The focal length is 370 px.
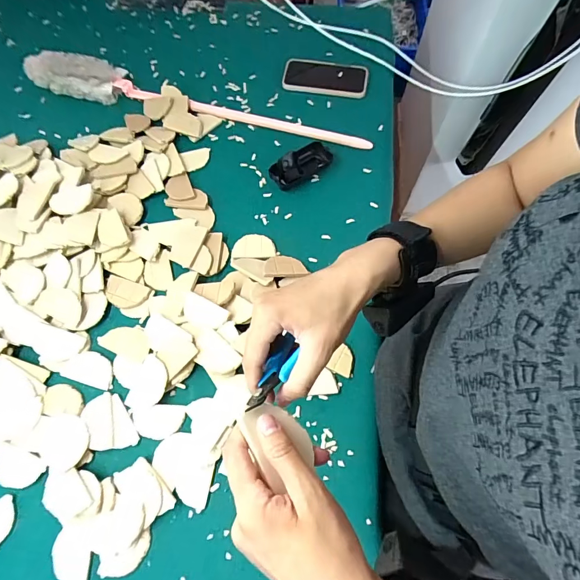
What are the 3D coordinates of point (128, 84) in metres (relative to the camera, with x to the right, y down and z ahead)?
(-0.309, -0.391, 0.702)

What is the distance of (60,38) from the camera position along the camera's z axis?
31.28 inches

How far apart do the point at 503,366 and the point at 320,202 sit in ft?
1.506

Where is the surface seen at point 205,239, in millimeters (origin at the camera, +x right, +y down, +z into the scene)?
(-132, -80, 578)

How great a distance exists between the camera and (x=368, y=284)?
0.280 m

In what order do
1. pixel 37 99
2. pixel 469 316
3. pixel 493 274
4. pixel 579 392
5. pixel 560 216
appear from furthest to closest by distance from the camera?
pixel 37 99 > pixel 469 316 > pixel 493 274 > pixel 560 216 > pixel 579 392

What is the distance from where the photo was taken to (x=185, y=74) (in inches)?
29.25

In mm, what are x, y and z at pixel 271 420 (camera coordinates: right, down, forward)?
(-12, 89, 251)

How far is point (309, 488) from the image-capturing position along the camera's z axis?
22.0cm

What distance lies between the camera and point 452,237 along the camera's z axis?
31.6cm

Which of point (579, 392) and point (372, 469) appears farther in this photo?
point (372, 469)

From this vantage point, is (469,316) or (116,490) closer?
(469,316)

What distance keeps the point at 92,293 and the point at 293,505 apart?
0.452 m

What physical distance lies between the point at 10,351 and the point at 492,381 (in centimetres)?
59.1

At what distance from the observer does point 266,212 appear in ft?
2.013

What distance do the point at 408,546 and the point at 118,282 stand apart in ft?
1.668

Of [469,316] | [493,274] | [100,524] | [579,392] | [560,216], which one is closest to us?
[579,392]

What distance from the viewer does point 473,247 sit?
329 millimetres

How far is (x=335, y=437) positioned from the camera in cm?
47.8

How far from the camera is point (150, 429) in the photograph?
48.3cm

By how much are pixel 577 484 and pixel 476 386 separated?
76 millimetres

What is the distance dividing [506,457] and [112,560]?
0.446 m

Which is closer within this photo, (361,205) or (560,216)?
(560,216)
